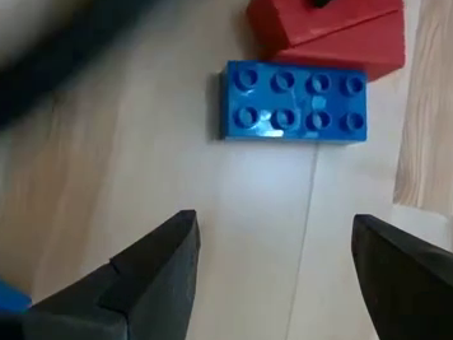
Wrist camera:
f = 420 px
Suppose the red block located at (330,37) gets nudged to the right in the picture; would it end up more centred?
no
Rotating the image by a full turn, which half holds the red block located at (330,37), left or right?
right
